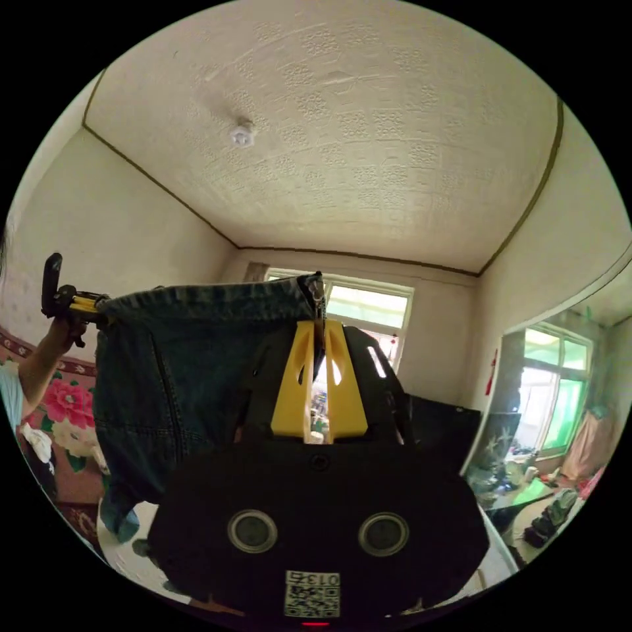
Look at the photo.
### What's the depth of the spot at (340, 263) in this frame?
2435 millimetres

